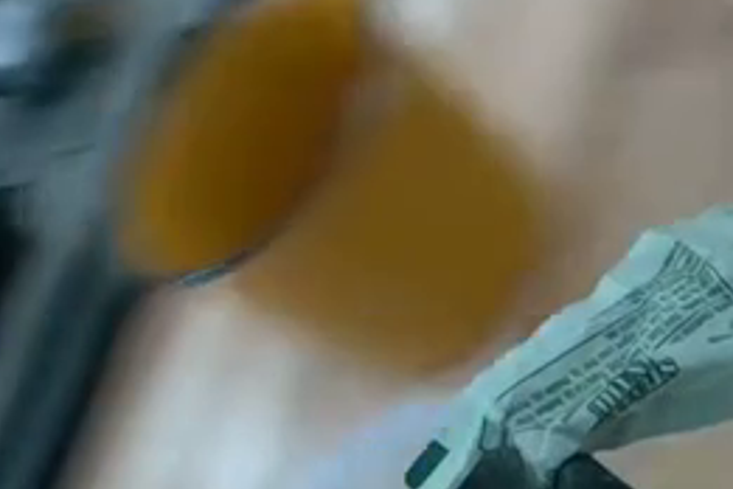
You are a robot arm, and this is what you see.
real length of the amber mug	5.1 inches
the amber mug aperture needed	3.4 inches
